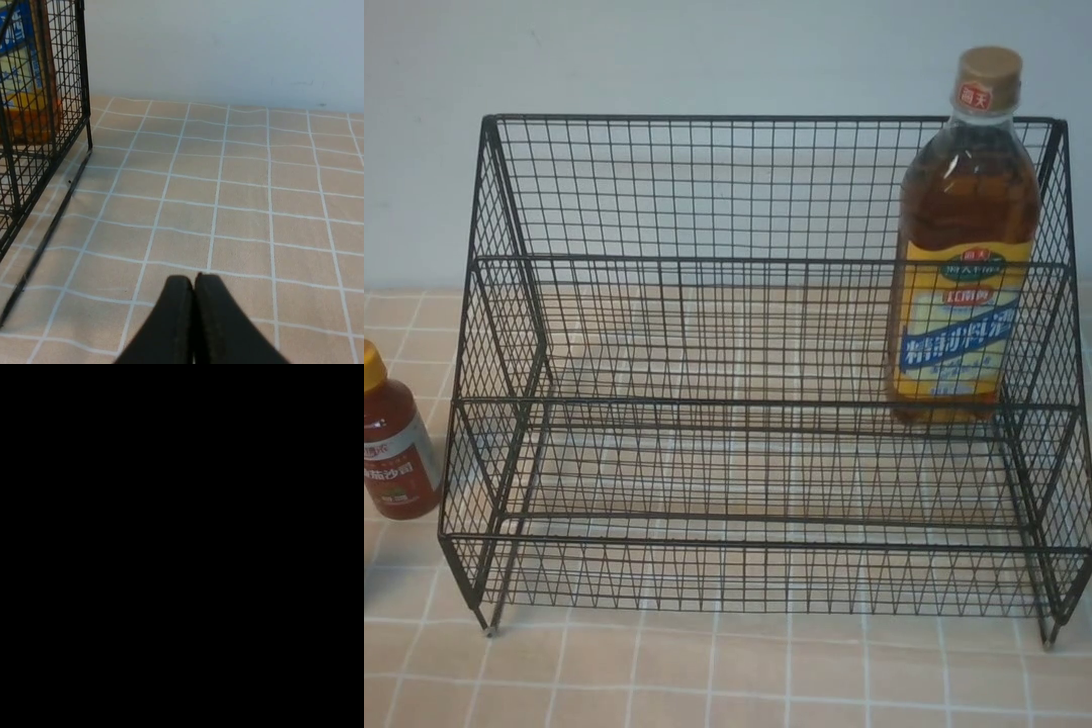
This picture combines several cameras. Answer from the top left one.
Is the spot at pixel (292,188) nearer than 80 centimetres to the camera or not?
yep
how far away is the spot at pixel (292,188) from the spot at pixel (181,222)
Measure in cm.
15.6 centimetres
Work out how far the spot at pixel (354,171) is from the camera's viewpoint. Measure in cm.
60.8 centimetres
Could you tell me how far apart the spot at pixel (27,344) and the spot at pixel (74,346) really are? Measure in cm.
3.7 centimetres
Can you estimate how far the spot at pixel (213,137) is from the spot at pixel (196,270)? Measure in cm.
28.0 centimetres
